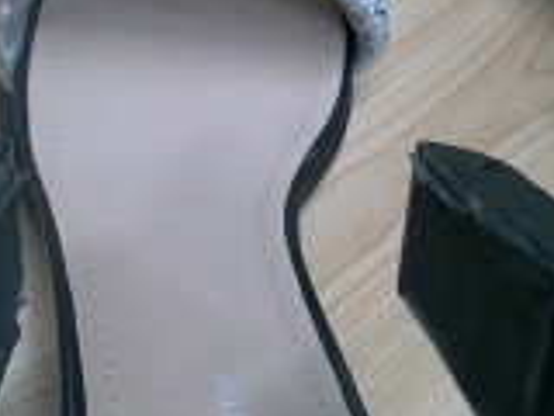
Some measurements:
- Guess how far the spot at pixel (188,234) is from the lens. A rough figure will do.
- Roughly 15 cm from the viewpoint.
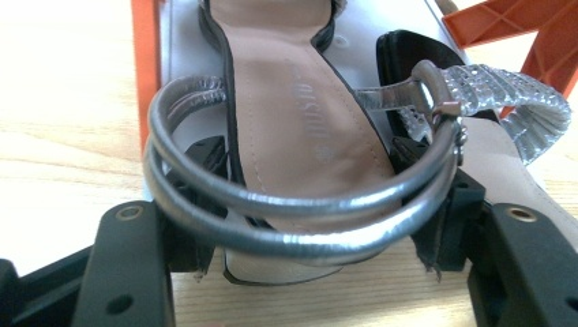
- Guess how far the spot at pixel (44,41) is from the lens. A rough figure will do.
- Roughly 15 cm from the viewpoint.
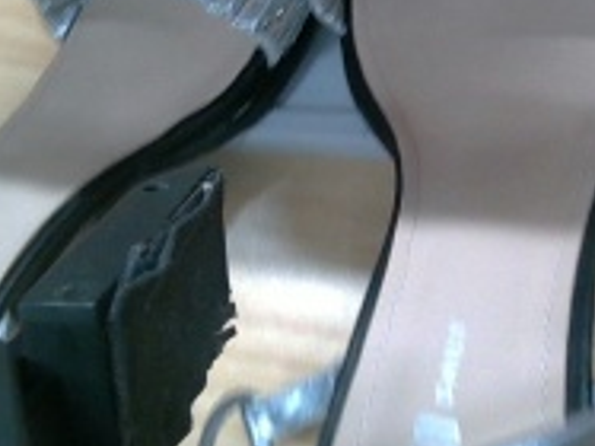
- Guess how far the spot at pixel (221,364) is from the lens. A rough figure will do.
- Roughly 22 cm from the viewpoint.
